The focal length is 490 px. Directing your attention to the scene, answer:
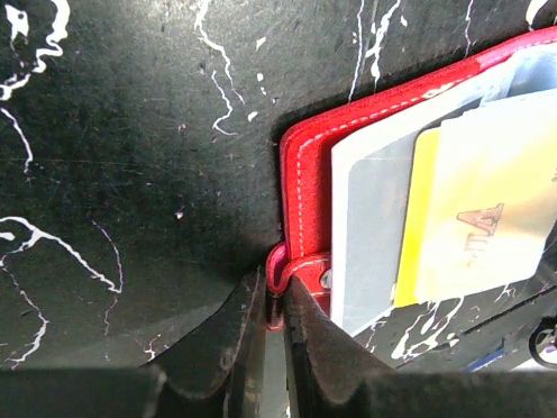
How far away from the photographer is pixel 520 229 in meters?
0.171

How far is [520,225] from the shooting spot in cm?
16.9

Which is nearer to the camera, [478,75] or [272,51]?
[272,51]

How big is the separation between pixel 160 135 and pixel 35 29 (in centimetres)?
3.0

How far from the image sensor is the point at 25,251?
0.101m

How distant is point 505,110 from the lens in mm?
131

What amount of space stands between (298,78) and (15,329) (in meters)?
0.088

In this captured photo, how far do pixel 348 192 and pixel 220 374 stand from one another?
0.219 ft

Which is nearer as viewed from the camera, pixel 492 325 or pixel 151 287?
pixel 151 287

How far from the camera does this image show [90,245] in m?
0.109

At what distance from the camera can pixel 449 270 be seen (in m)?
0.174

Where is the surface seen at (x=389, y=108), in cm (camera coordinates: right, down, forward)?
(2.8, -2.5, 12.2)

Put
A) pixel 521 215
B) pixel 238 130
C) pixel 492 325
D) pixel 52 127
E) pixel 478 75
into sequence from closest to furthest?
1. pixel 52 127
2. pixel 238 130
3. pixel 478 75
4. pixel 521 215
5. pixel 492 325

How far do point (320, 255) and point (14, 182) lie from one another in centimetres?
8.5

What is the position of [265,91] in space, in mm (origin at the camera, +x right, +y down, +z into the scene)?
(-3, -25, 105)

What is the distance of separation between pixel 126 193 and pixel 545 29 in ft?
0.399

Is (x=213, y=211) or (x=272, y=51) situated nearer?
(x=272, y=51)

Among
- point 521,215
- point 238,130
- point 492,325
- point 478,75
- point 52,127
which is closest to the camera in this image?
point 52,127

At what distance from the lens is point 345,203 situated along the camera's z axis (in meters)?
0.128

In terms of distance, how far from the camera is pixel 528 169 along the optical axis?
15.0 cm

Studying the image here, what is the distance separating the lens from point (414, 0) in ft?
0.357

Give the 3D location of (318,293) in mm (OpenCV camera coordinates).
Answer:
(13, 27, 154)

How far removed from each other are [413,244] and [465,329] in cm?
16.8
